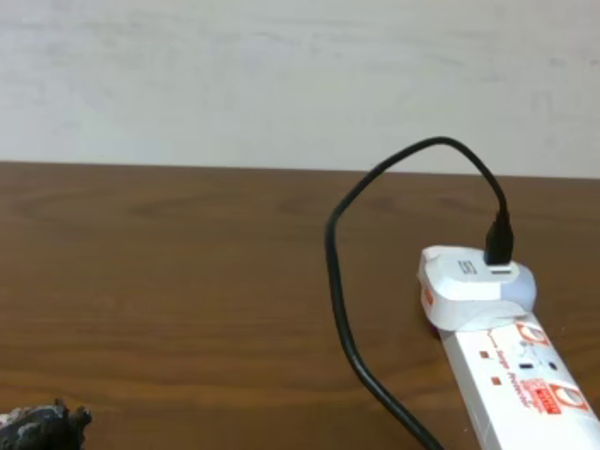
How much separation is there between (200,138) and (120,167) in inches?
3.63

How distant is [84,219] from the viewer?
51.4cm

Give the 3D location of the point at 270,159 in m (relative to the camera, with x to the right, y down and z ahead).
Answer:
(-0.031, -0.072, 0.622)

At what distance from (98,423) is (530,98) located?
52.2 cm

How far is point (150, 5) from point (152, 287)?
286 mm

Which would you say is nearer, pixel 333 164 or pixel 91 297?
pixel 91 297

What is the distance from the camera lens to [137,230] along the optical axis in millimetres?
497

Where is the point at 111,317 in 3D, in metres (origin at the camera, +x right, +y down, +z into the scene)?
(-0.129, 0.065, 0.390)

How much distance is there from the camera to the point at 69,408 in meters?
0.317

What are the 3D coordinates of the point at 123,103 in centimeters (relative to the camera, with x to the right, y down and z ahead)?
(-17.9, -12.4, 59.1)

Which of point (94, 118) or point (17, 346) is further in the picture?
point (94, 118)

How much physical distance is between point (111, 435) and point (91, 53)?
40.1 cm

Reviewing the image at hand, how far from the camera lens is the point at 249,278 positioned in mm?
435

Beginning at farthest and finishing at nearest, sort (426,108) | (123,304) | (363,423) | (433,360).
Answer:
(426,108), (123,304), (433,360), (363,423)

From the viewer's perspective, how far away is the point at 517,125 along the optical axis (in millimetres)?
604

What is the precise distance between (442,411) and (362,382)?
5.1 cm

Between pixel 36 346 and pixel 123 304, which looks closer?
pixel 36 346

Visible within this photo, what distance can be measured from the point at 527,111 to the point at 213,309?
41.3 centimetres

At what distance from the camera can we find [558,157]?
2.042 feet

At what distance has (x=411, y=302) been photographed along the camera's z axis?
1.344 feet

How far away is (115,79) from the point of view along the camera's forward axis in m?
0.580

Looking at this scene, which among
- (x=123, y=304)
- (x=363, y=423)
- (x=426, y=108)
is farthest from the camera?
(x=426, y=108)

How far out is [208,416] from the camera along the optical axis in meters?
0.312
